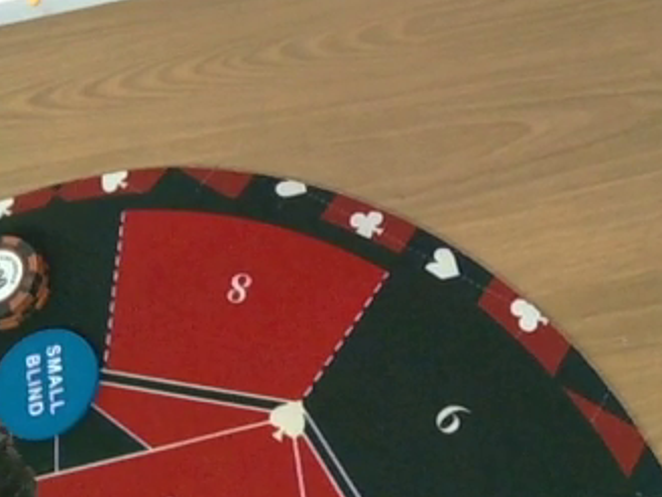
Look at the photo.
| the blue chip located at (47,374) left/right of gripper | left |
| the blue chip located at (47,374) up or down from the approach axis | down |
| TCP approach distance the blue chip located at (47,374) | 20.2 cm |
